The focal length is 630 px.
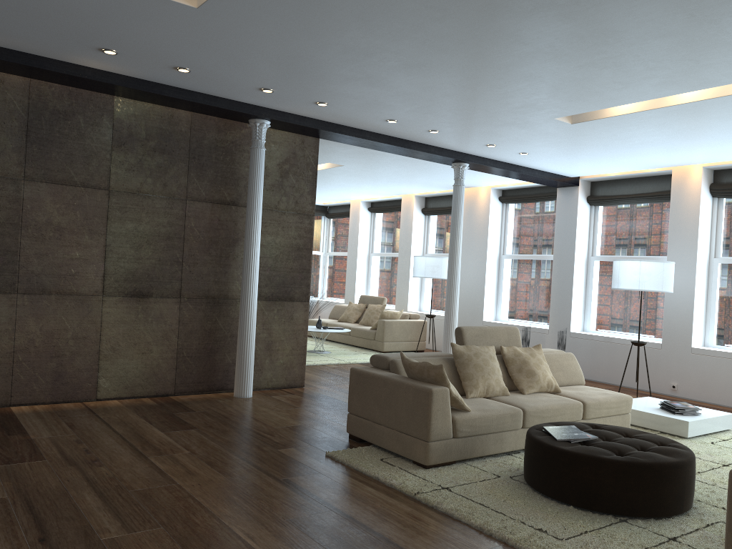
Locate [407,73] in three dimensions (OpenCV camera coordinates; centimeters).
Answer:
(34, -163, 512)

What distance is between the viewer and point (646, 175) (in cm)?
898

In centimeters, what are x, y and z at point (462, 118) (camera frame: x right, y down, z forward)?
(98, -159, 644)

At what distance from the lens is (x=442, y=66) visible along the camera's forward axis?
4.90 meters

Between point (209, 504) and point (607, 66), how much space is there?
405 cm

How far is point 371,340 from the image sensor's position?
1120 cm

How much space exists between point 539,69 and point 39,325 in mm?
4794

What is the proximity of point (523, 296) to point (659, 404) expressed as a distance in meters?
4.53

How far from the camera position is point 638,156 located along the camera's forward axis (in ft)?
25.5

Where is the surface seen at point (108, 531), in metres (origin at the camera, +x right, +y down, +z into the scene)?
(-1.28, 1.28, 3.15)

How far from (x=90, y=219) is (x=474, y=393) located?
3841 millimetres

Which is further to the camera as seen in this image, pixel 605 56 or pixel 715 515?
pixel 605 56

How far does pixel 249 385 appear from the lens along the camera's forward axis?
661cm

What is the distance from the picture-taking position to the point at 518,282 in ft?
35.8

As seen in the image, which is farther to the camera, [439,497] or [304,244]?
[304,244]

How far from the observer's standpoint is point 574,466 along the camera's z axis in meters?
3.82

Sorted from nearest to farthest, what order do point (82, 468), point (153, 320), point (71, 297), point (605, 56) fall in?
point (82, 468)
point (605, 56)
point (71, 297)
point (153, 320)

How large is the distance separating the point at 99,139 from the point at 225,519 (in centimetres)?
403

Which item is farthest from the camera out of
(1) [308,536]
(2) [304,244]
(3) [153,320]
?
(2) [304,244]

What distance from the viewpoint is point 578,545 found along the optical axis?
3279mm

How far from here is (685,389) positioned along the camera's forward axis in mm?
8178

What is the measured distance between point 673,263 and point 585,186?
2501 mm
